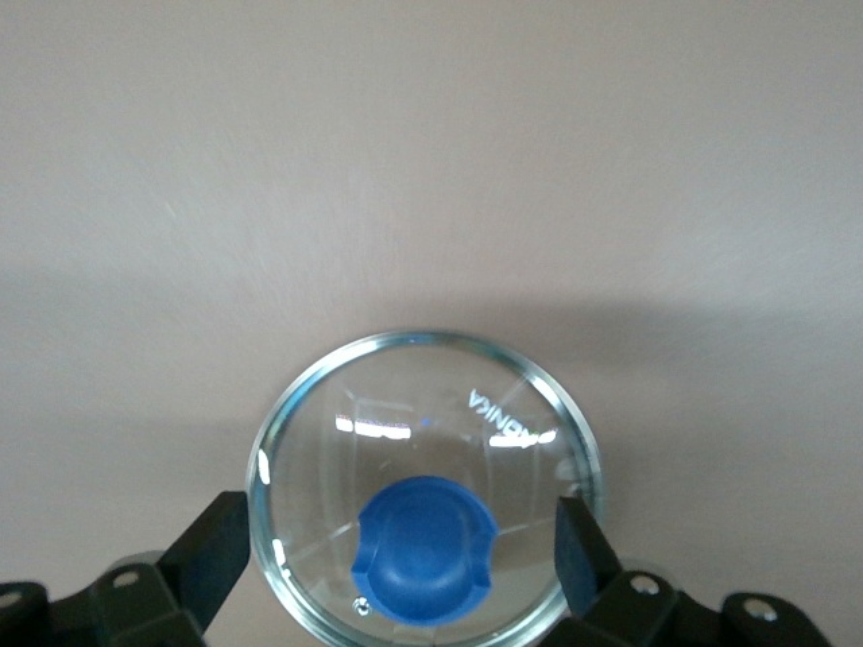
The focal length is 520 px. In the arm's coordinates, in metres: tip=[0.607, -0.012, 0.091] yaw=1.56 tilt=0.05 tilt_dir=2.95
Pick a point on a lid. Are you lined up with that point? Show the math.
Lid: pixel (411, 465)
Where the gripper would land: (407, 497)
Gap right in the image: about -0.001 m
Gap up in the image: about -0.008 m (measured in the arm's xy plane; from this camera angle, the point appears above the landing spot)
Image right, in the arm's axes = (cos(yaw), sin(yaw)) = (cos(1.56), sin(1.56)) = (0.011, 1.000)
Image up, in the arm's axes = (-sin(yaw), cos(yaw)) = (-1.000, 0.011)
Move = gap right * image right + gap up * image up = -0.001 * (0.011, 1.000) + (-0.008) * (-1.000, 0.011) = (0.008, -0.001) m
Target = tip + move = (0.607, -0.012) + (0.008, -0.001) = (0.615, -0.013) m
Distance to move = sqrt(0.008^2 + (-0.001)^2) = 0.008 m
Lined up (within 0.02 m)? 0.008 < 0.02, so yes
